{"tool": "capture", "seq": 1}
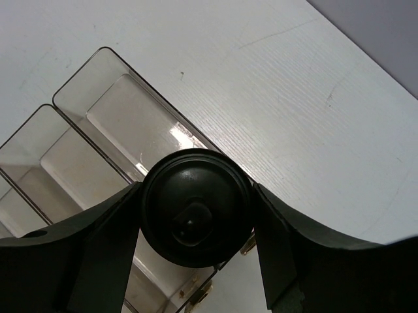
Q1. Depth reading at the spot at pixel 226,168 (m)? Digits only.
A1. 0.129

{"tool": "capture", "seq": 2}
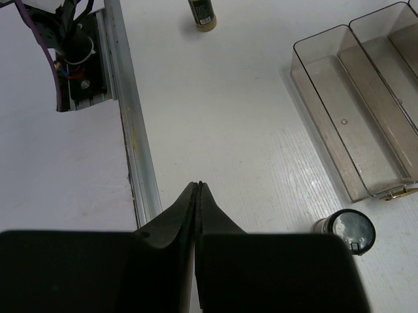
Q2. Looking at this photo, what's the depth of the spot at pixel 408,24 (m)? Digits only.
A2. 0.346

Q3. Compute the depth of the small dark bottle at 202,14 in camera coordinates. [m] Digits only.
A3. 0.435

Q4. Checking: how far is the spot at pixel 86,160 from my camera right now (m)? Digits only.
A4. 0.432

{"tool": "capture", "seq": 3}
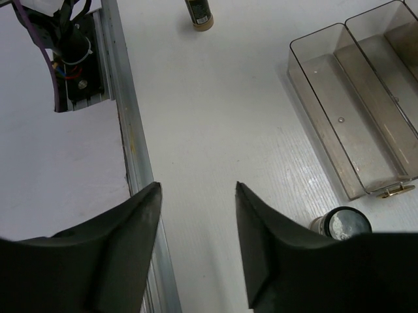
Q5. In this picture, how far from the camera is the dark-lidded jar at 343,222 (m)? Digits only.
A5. 0.235

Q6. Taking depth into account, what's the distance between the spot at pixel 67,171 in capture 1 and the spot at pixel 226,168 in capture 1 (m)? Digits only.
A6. 0.244

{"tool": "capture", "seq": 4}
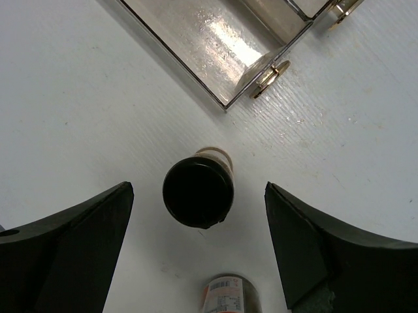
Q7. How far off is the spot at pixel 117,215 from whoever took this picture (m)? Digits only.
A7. 0.125

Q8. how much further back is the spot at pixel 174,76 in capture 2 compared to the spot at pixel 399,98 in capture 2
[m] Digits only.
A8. 0.092

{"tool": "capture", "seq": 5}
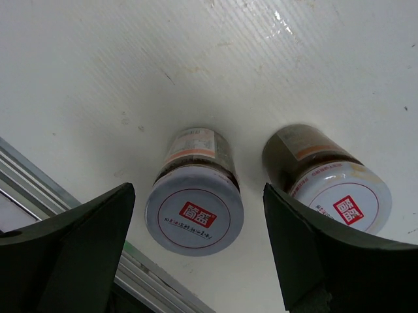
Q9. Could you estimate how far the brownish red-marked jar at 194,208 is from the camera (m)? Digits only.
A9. 0.152

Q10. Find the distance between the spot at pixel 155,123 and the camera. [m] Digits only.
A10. 0.228

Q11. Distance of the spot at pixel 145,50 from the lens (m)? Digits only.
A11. 0.204

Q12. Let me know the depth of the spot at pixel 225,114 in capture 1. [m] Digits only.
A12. 0.298

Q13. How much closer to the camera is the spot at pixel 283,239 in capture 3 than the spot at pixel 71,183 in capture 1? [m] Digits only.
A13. 0.227

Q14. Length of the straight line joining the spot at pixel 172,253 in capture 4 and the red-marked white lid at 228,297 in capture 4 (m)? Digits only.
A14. 0.071

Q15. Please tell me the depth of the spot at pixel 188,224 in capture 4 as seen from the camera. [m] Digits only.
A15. 0.145

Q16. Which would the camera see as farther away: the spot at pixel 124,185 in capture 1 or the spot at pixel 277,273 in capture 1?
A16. spot at pixel 124,185 in capture 1

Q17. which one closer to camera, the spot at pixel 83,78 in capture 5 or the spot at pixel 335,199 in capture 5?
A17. spot at pixel 335,199 in capture 5

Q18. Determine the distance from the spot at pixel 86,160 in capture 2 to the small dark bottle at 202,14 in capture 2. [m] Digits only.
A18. 0.318

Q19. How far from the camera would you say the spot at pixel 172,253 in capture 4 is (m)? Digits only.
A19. 0.258

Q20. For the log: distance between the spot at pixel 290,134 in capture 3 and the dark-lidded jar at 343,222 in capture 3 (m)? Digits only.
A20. 0.172

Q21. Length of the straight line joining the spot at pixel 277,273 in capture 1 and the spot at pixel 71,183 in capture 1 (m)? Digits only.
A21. 0.276

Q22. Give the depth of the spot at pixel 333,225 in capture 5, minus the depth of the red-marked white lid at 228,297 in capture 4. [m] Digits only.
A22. -0.133

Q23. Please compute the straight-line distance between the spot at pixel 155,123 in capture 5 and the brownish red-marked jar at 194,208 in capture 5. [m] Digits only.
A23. 0.106

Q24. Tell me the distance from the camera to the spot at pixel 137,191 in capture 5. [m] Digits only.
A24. 0.257

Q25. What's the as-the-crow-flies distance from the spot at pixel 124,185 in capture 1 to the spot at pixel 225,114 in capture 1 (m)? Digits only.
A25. 0.143

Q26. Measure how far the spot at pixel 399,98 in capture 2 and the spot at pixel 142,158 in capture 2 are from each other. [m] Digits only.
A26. 0.395

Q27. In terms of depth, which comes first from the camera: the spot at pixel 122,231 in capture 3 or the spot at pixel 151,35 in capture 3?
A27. spot at pixel 122,231 in capture 3

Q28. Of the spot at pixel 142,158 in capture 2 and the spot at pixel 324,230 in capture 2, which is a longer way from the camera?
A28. spot at pixel 142,158 in capture 2

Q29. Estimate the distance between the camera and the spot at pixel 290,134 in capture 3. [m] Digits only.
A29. 0.377

